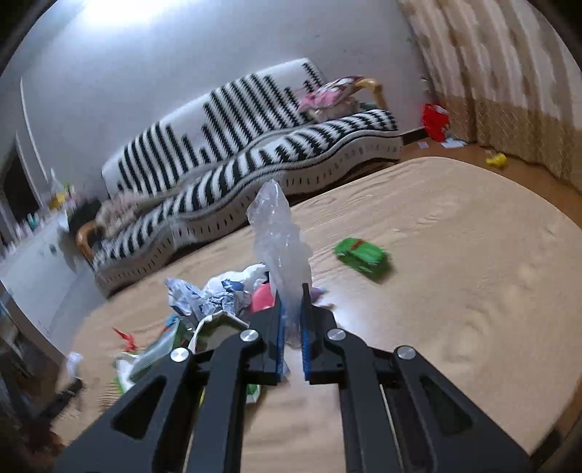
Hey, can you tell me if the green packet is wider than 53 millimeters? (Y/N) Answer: N
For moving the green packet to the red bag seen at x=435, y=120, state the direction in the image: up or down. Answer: Up
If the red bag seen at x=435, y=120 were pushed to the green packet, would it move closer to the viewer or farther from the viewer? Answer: Closer
